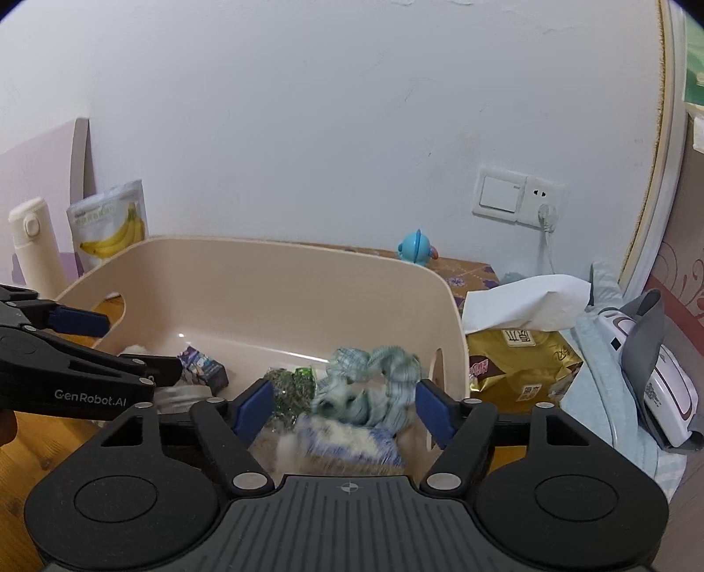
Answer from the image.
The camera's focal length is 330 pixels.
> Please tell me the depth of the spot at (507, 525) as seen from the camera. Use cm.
4
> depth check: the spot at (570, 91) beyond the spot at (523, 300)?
Yes
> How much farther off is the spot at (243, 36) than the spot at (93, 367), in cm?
27
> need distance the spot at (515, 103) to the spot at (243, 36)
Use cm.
46
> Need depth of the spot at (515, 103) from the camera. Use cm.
41
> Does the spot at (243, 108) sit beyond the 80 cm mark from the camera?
No
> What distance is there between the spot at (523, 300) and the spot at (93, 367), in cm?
30
